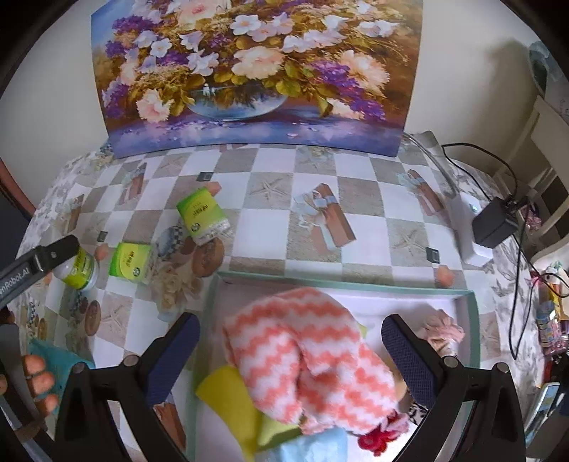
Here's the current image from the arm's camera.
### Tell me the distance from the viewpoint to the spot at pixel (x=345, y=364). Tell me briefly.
Looks like 0.124 meters.

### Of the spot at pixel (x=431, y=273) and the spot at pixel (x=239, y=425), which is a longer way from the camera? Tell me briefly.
Probably the spot at pixel (x=431, y=273).

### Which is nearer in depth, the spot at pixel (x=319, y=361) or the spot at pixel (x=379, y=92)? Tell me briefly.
the spot at pixel (x=319, y=361)

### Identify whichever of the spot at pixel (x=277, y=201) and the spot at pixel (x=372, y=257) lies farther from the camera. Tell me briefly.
Farther: the spot at pixel (x=277, y=201)

